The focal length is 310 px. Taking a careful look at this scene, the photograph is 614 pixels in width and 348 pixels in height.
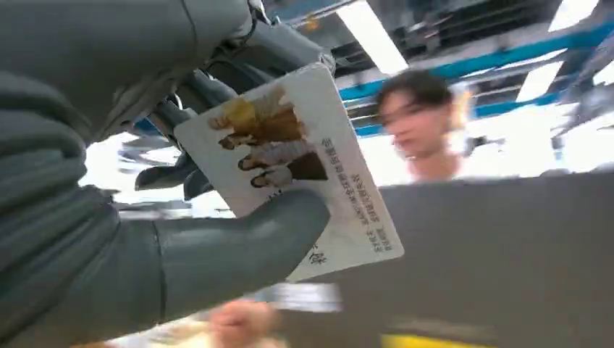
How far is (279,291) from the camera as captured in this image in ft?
1.055
